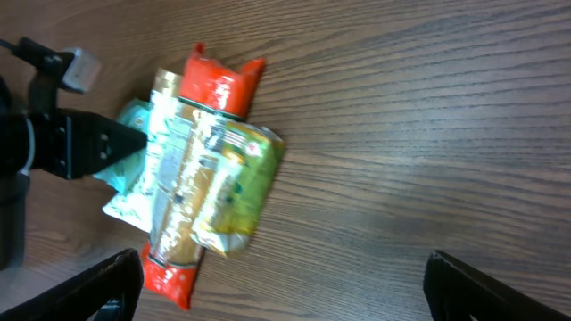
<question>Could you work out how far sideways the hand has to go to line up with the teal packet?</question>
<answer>Measured sideways from the fingers, the position of the teal packet is 20.6 cm to the left.</answer>
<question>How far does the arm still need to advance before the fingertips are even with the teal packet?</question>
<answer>Counting only the direction the gripper points, the teal packet is ahead of the jaw tips by 24.7 cm.</answer>
